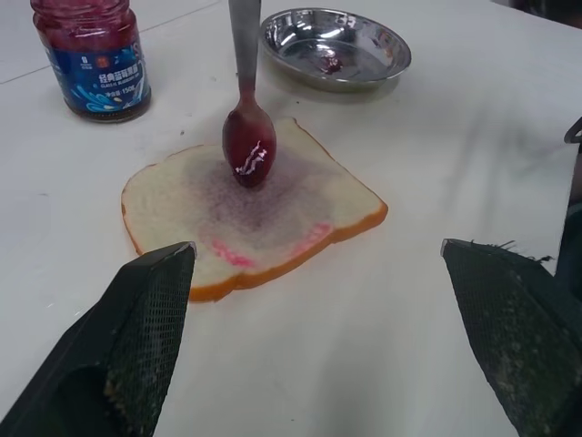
Is it more than 0.3 m from the camera to the round steel plate at (335,47)? Yes.
Quick one: depth of the surface at (431,168)? Approximately 0.266 m.
Seen from the camera, which is farther off, the surface at (211,341) or the surface at (341,188)? The surface at (341,188).
Tell me the distance from the viewpoint to the surface at (539,173). Approximately 0.282 m.
What distance is the surface at (456,133) from the camera at? Approximately 0.301 m.
How far do you reckon the round steel plate at (335,47) is from the surface at (128,312)? Approximately 0.362 m.
Is the surface at (128,312) at a shallower depth than the surface at (216,262)? Yes.
